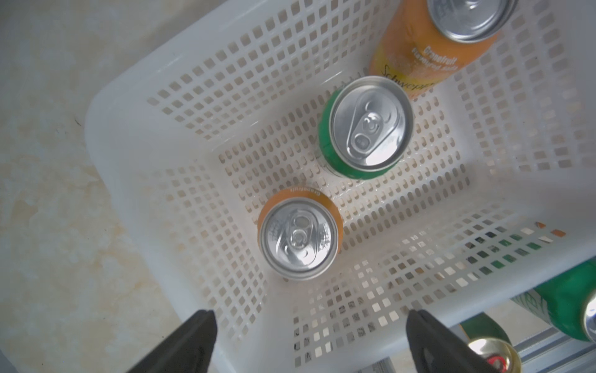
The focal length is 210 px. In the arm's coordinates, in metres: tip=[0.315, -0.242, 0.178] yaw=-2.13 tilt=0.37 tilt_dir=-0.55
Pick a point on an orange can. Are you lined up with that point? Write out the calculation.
Orange can: at (301, 222)
Where the gripper would land: (304, 265)
Gap right in the image ≈ -0.002 m
Gap up in the image ≈ 0.029 m
Image right, in the arm's axes = (cos(yaw), sin(yaw)) = (cos(-2.13), sin(-2.13)) = (-0.531, -0.848)
Image up, in the arm's axes = (-sin(yaw), cos(yaw)) = (0.848, -0.531)
Move = gap right × image right + gap up × image up = -0.002 × (-0.531, -0.848) + 0.029 × (0.848, -0.531) = (0.026, -0.014) m
Target = tip + move = (0.315, -0.242) + (0.026, -0.014) = (0.341, -0.256) m
Distance to move = √(0.026² + (-0.014)²) = 0.030 m
Lined up (within 0.02 m)? 0.030 ≥ 0.02, so no
